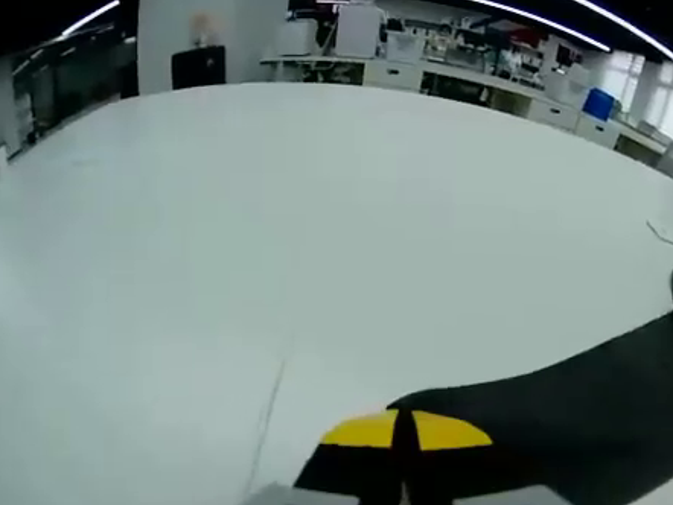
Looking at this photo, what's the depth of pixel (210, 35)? 176 cm.
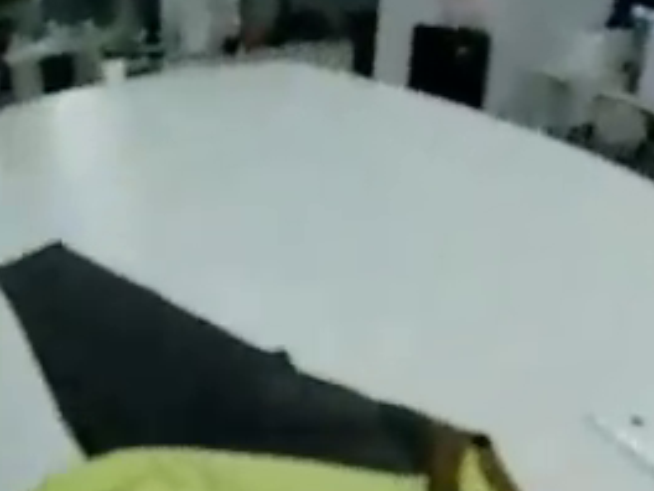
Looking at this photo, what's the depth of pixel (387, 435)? 28 cm.
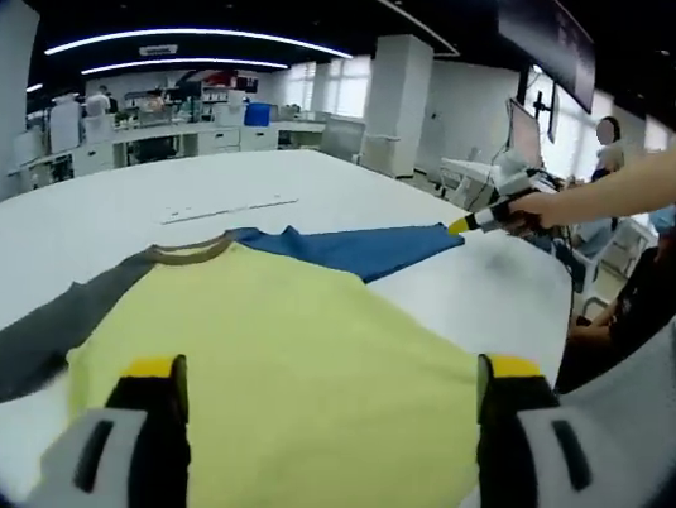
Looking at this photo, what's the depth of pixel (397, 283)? 36 cm.
